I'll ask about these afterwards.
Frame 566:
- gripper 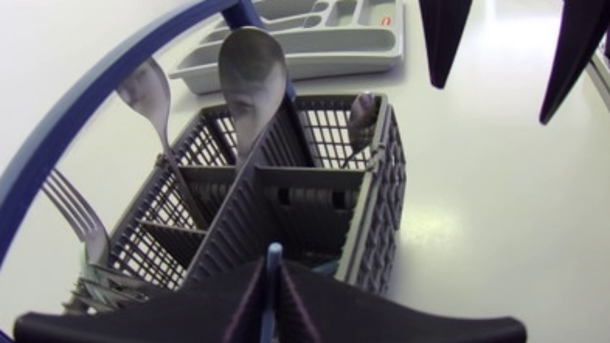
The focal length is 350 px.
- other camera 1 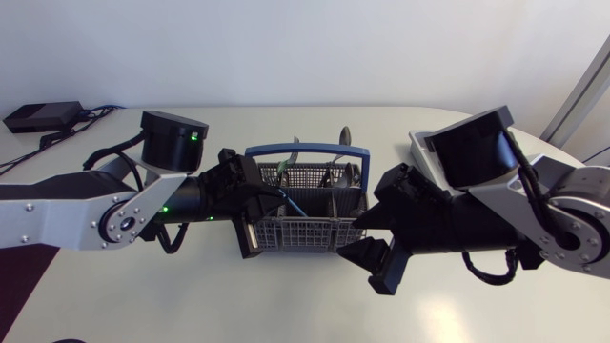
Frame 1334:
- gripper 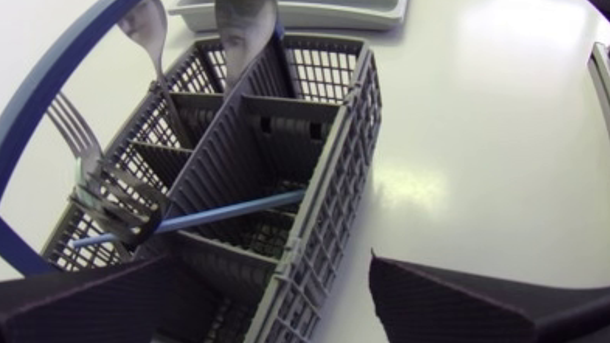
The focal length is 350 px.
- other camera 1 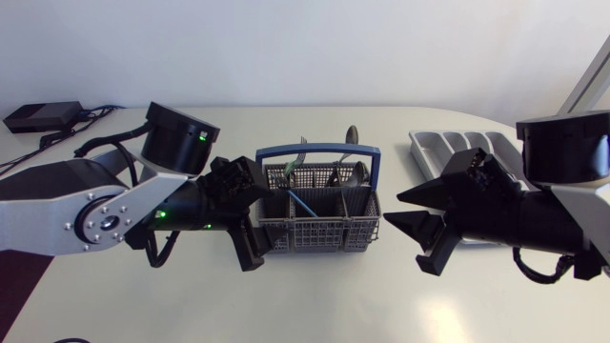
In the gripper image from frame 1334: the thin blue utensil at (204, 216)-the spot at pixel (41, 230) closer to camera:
thin blue utensil at (204, 216)
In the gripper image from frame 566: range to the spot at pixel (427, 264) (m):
0.253
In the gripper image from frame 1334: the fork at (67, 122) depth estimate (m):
0.186
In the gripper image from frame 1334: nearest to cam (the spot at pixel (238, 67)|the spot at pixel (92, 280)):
spot at pixel (92, 280)
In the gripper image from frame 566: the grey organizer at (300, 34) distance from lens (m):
0.506
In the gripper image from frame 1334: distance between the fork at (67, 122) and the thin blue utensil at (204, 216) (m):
0.111
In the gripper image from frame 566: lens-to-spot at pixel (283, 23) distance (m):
0.631
